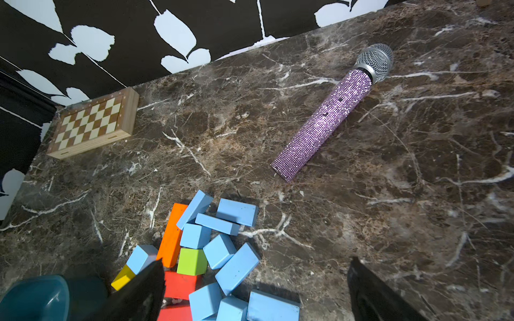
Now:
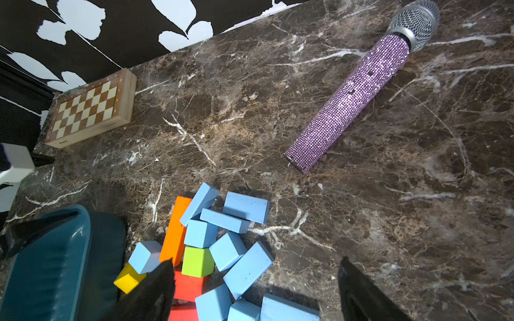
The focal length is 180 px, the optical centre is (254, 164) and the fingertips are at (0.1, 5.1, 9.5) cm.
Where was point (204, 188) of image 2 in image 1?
[199, 196]
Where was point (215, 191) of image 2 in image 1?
[210, 198]
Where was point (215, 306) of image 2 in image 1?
[207, 301]
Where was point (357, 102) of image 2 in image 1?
[330, 122]
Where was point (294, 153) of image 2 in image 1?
[279, 164]
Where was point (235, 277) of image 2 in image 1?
[225, 274]
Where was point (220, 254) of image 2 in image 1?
[212, 254]
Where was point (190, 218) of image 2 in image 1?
[186, 222]
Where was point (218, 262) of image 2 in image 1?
[210, 261]
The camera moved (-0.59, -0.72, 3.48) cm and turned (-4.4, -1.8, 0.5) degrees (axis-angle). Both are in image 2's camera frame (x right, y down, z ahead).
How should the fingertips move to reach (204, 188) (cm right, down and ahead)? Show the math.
In image 1: (199, 196)
Lens distortion: small
With the camera's turn undone = (199, 196) rotated by (4.4, 1.8, -0.5) degrees = (206, 182)
Disparity in y = 182 - 188 = -6 px, too small to triangulate
Depth by eye ≈ 25.5 cm
Right of the camera ≈ -7.1 cm
Down from the camera ≈ 3.2 cm
Offset = (right, down, depth) - fingertips = (-7.1, 3.2, 25.5) - (0.1, 5.1, 9.5) = (-7.2, -1.9, 16.0) cm
Would closing now pinch that exact spot? no
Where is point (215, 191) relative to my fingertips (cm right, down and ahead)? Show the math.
In image 1: (210, 198)
Lens distortion: small
With the camera's turn undone = (210, 198) rotated by (4.4, 1.8, -0.5) degrees = (217, 184)
Disparity in y = 184 - 191 = -7 px, too small to triangulate
Depth by eye ≈ 26.7 cm
Right of the camera ≈ -5.7 cm
Down from the camera ≈ 3.7 cm
Offset = (right, down, depth) - fingertips = (-5.7, 3.7, 26.7) - (0.1, 5.1, 9.5) = (-5.8, -1.4, 17.2) cm
Would closing now pinch that exact spot? no
